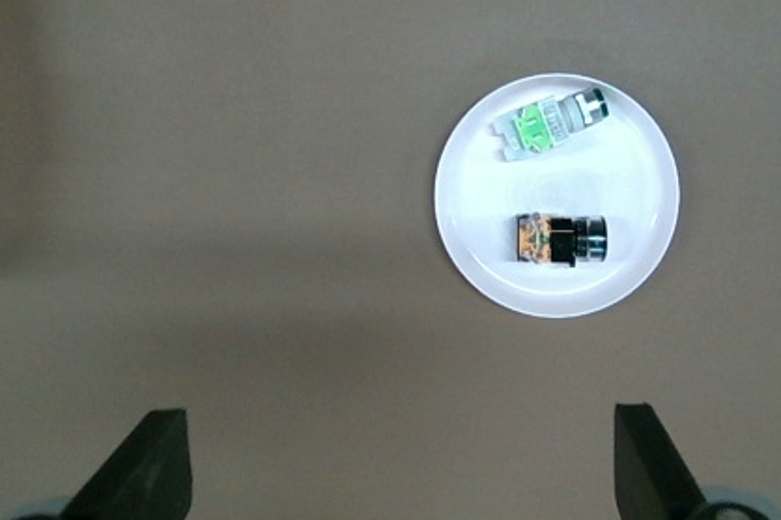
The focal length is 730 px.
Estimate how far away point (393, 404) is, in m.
0.566
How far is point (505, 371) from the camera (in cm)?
56.4
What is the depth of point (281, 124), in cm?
55.9
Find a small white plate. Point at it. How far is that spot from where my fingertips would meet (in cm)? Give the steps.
Where the fingertips would meet: at (401, 419), depth ≈ 16.4 cm
Small white plate: at (613, 171), depth ≈ 55.6 cm
Ahead = object depth - fingertip depth = 55.6 - 16.4 = 39.2 cm
Right of the fingertips ≈ 13.7 cm
Down from the fingertips ≈ -4.8 cm
Straight-line distance = √(ahead² + right² + down²) = √(39.2² + 13.7² + (-4.8)²) = 41.8 cm
